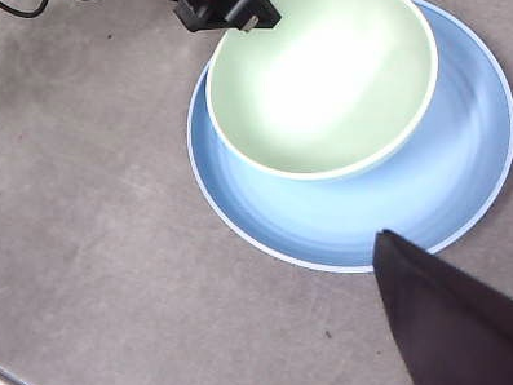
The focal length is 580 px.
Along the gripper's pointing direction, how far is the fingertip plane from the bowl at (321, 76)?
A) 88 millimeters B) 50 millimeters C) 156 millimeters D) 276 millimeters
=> D
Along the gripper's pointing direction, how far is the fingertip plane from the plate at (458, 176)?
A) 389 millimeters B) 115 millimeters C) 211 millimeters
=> C
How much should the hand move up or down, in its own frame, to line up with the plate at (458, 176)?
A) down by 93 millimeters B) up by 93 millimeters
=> A
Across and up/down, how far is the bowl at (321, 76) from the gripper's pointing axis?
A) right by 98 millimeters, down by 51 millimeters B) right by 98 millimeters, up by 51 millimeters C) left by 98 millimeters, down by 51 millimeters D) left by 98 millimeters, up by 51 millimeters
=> A
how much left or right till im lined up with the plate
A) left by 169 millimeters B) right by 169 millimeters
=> B
